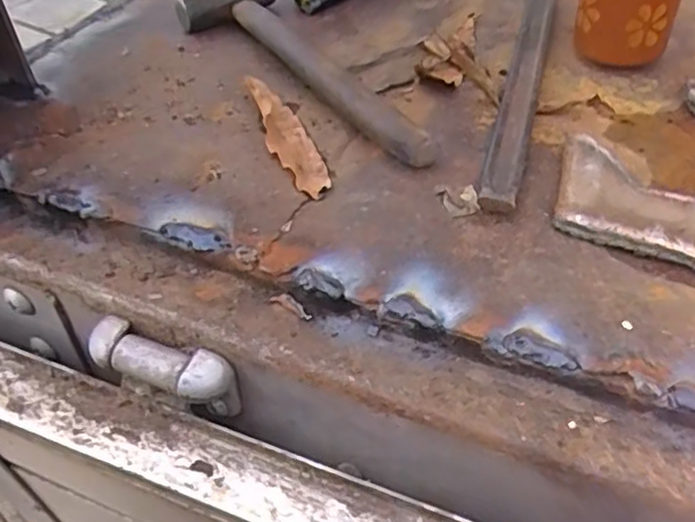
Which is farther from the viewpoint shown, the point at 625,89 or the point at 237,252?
the point at 625,89

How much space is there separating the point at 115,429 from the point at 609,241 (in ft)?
0.983

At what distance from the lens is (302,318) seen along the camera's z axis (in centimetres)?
36.2

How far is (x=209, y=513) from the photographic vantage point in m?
0.353

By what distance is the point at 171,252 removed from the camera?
1.298 feet

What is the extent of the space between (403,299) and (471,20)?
0.347 meters

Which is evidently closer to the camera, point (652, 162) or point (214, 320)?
point (214, 320)

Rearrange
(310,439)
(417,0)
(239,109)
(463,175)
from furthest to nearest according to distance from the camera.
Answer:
(417,0), (239,109), (463,175), (310,439)

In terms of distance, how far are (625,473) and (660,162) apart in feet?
0.778

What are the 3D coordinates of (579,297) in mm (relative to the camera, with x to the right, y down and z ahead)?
(124, 20, 348)

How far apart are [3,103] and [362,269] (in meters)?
0.322

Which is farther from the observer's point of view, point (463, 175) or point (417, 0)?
point (417, 0)

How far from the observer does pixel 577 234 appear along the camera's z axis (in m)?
0.381

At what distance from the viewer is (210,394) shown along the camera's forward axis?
36.0cm

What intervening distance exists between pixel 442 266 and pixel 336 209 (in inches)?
3.11

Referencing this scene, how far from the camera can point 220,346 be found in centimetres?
35.9

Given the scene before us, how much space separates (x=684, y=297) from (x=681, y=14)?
0.366 meters

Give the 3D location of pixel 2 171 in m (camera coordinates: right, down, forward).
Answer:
(-0.223, -0.057, 0.446)

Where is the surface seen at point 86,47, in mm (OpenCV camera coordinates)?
(-216, -177, 571)

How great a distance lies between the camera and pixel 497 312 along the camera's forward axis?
1.125ft

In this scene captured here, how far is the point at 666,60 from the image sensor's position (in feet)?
1.763

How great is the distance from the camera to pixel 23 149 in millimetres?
466

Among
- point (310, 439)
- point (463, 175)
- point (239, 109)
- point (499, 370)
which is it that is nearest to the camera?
point (499, 370)
